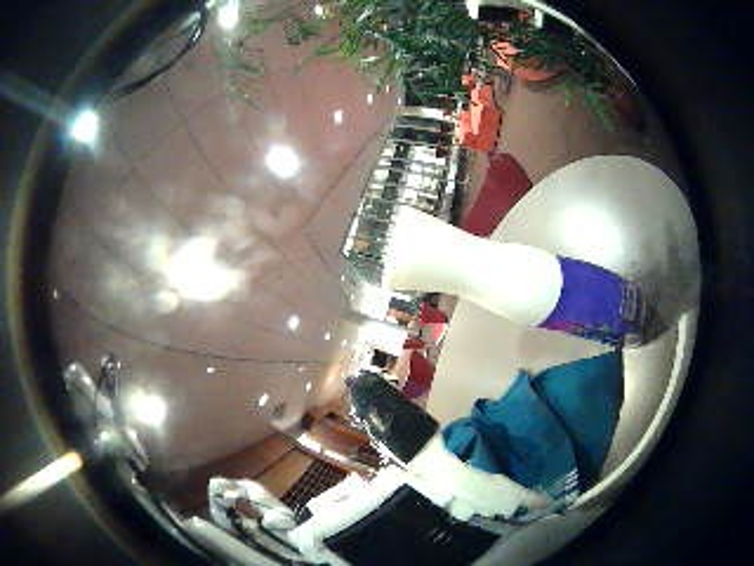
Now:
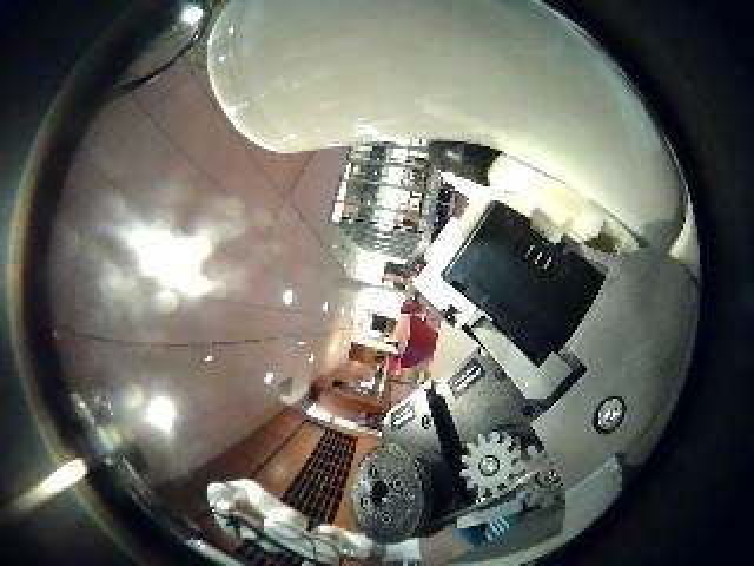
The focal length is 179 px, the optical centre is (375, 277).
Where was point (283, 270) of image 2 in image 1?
[291, 295]
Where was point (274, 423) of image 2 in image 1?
[264, 444]
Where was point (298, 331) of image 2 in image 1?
[298, 357]
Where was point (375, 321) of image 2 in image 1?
[376, 357]
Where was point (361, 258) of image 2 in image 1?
[367, 292]
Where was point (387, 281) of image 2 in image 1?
[391, 317]
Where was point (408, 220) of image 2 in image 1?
hidden
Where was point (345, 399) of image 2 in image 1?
[337, 432]
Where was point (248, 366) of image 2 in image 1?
[246, 384]
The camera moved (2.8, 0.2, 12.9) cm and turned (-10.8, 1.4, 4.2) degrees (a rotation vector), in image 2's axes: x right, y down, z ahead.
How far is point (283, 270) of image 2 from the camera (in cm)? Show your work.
Match in image 1: (291, 295)
Lens distortion: small
Corrected for the turn = (291, 295) rotated by (10.8, -1.4, -4.2) degrees = (286, 268)
Disparity in x = 286 − 283 = 3 px, too small to triangulate
Depth ≈ 302.3 cm
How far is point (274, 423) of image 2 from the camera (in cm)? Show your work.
Match in image 1: (264, 444)
Lens distortion: too large to triangulate
Depth ≈ 334.1 cm
